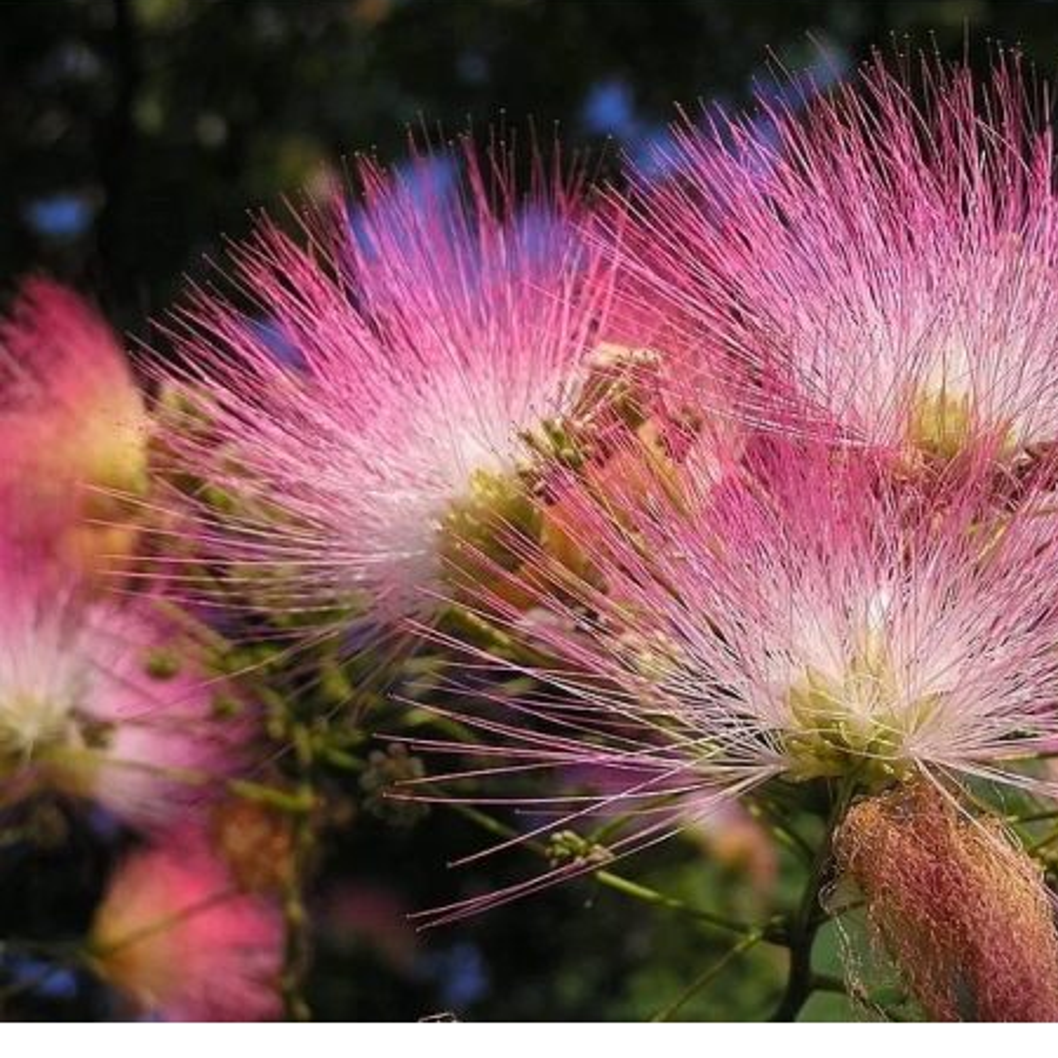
The camera's distance to the white and pink powderpuff flower at x=828, y=643 comes out to 19.7 cm.
The camera sees the green stem at x=633, y=887 at a depth of 21.1 cm.
The point at x=353, y=551 sits 21.4 cm from the camera.
From the green stem at x=633, y=887 to the white and pink powderpuff flower at x=828, y=643 it is 2.5 cm.
The estimated depth of the point at x=1049, y=692 from the camera is 19.4 cm.
Seen from the camera, the point at x=946, y=612 lies at a depth of 19.4 cm.
From the viewpoint of this photo, the point at x=788, y=570 is 19.5 cm away.
distance from the point at x=1049, y=692 to the point at x=788, y=570 is roughly 1.8 cm
